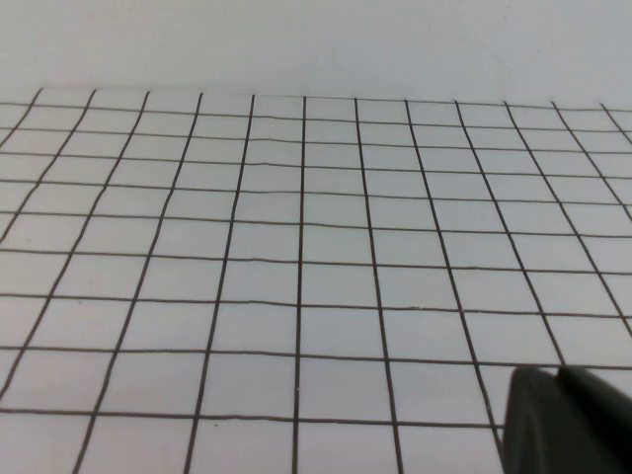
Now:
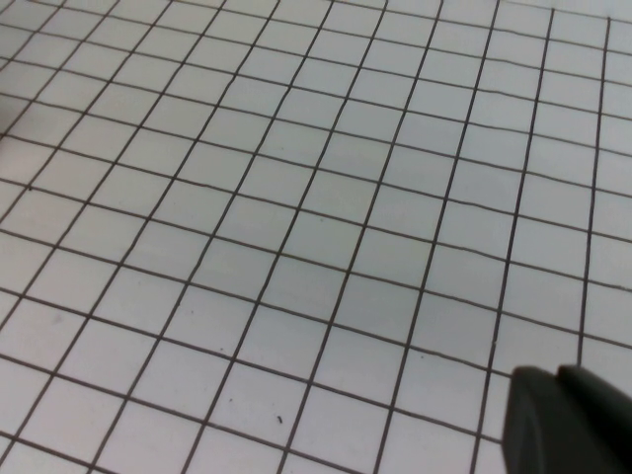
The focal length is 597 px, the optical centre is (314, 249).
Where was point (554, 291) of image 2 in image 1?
[352, 325]
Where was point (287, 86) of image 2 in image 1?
[35, 181]
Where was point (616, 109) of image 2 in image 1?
[376, 163]
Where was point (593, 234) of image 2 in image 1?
[379, 267]
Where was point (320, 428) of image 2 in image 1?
out of view
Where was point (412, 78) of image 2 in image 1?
[176, 160]
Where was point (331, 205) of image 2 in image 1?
[92, 286]
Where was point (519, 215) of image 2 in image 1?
[304, 262]
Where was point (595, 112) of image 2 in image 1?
[358, 168]
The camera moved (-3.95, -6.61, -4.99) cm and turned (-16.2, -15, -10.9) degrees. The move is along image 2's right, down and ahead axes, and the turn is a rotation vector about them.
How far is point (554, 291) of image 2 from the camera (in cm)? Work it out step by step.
Match in image 1: (352, 325)
Lens distortion: small
Corrected for the turn = (352, 325) rotated by (16.2, 15, 10.9) degrees = (516, 176)
Shift in y = 176 - 291 = -115 px
Pixels from centre = 176 - 249 = -73 px
Depth = (focal length * move down - pixels from centre * move ahead) / shift = (597 * (-6.61) - (-73) * (-4.99)) / (-115) = (-3946.17 - 364.27) / (-115) = -4310.44 / (-115) = 37.5 cm
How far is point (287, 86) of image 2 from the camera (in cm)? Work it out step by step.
Match in image 1: (35, 181)
Lens distortion: small
Corrected for the turn = (35, 181) rotated by (16.2, 15, 10.9) degrees = (227, -26)
Shift in y = -26 - 86 = -112 px
Pixels from centre = -26 - 249 = -275 px
Depth = (focal length * move down - pixels from centre * move ahead) / shift = (597 * (-6.61) - (-275) * (-4.99)) / (-112) = (-3946.17 - 1372.25) / (-112) = -5318.42 / (-112) = 47.5 cm
